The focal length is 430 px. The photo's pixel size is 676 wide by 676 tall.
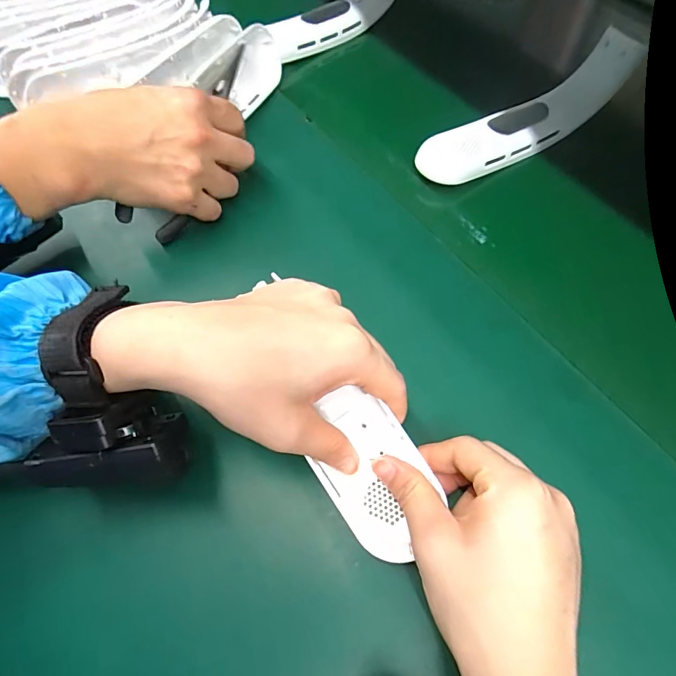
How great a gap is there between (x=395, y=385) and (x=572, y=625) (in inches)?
4.84

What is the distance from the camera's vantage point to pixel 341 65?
1.578 feet

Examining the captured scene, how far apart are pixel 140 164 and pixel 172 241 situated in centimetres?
7.5

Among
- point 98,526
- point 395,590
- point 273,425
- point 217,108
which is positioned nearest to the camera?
point 273,425

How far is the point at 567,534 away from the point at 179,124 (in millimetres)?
322

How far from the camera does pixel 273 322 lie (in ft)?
0.665

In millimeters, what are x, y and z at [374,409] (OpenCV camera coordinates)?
(21, 41, 250)

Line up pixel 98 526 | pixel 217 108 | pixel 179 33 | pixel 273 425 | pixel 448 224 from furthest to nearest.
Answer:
pixel 179 33, pixel 448 224, pixel 217 108, pixel 98 526, pixel 273 425

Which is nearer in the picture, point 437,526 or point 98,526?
point 437,526

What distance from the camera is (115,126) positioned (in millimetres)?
274

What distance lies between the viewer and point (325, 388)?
20.5 cm

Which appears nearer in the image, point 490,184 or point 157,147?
point 157,147

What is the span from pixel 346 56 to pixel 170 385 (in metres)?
0.453

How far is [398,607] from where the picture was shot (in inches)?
9.02

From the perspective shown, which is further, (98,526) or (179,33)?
(179,33)

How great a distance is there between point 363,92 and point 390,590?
1.438 ft

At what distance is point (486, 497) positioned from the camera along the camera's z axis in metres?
0.194

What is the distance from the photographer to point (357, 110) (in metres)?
0.428

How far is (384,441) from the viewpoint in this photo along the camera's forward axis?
0.810 feet

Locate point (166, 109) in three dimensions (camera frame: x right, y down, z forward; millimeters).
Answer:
(-112, -150, 284)

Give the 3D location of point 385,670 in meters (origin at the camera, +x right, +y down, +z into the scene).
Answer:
(0.024, 0.168, 0.219)

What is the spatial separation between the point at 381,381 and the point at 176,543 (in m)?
0.169

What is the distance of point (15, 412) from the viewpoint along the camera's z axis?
0.649ft
